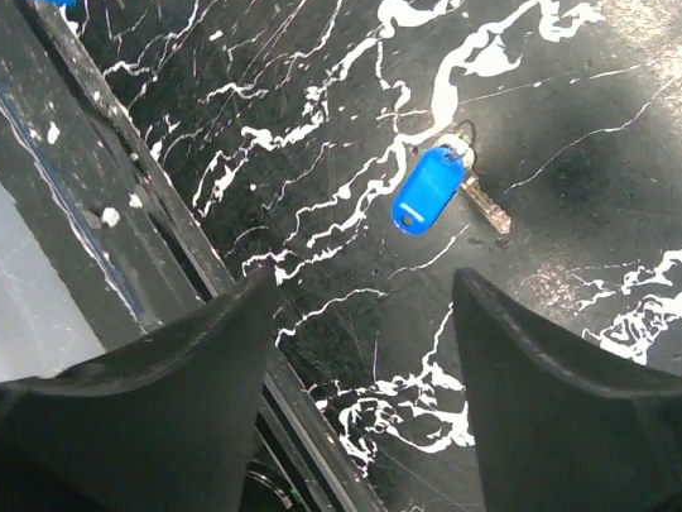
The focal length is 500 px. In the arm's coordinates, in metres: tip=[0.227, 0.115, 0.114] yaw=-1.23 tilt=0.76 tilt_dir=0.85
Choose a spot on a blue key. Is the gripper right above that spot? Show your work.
Blue key: pixel (436, 177)
Going straight down, the gripper lands at: (452, 213)
Gap right in the picture ≈ -0.007 m
Gap up in the picture ≈ 0.018 m
Picture right, in the arm's axes = (cos(yaw), sin(yaw)) = (cos(-1.23), sin(-1.23)) = (0.334, -0.942)
Picture up, in the arm's axes = (-sin(yaw), cos(yaw)) = (0.942, 0.334)
Move = gap right × picture right + gap up × picture up = -0.007 × (0.334, -0.942) + 0.018 × (0.942, 0.334) = (0.015, 0.013) m
Goal = tip + move = (0.227, 0.115) + (0.015, 0.013) = (0.242, 0.128) m
Distance to move = √(0.015² + 0.013²) = 0.01985 m
Lined up (within 0.02 m)? 0.01985 < 0.02, so yes
